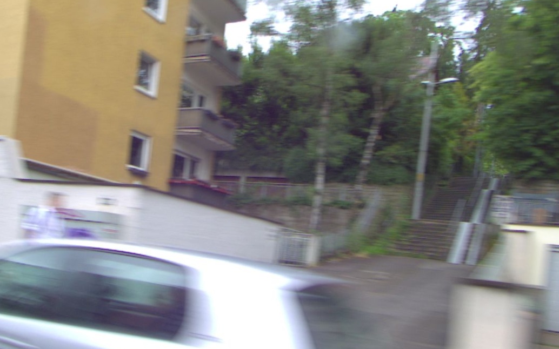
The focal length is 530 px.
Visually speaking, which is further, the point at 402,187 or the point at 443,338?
the point at 402,187

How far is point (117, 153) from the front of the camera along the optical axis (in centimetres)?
1829

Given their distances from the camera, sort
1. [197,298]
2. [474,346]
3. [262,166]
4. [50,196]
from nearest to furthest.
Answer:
1. [197,298]
2. [474,346]
3. [50,196]
4. [262,166]

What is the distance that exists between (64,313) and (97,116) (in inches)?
615

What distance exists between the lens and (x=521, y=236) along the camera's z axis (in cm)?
1644

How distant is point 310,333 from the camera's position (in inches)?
140

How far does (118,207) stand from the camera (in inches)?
341

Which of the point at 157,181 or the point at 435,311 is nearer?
the point at 435,311

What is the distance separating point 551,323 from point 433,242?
6.06m

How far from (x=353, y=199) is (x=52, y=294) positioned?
21.0 meters

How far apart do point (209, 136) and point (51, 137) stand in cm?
756

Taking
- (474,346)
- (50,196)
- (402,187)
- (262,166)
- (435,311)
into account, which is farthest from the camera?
(262,166)

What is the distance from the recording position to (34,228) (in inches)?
291

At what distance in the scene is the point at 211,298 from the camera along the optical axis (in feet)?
8.50

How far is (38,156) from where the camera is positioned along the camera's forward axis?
15.1 metres

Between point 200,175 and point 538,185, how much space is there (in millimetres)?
15152

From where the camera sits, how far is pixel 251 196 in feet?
89.0

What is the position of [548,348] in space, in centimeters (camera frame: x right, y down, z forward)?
(629, 400, 1325)

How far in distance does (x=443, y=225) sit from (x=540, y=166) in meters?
6.50

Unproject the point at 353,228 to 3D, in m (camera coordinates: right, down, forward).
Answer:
(2.70, 1.99, 20.49)

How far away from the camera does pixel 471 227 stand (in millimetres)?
23016

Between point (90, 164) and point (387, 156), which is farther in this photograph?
point (387, 156)

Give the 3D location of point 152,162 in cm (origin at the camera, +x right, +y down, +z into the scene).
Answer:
(-489, -44, 2028)
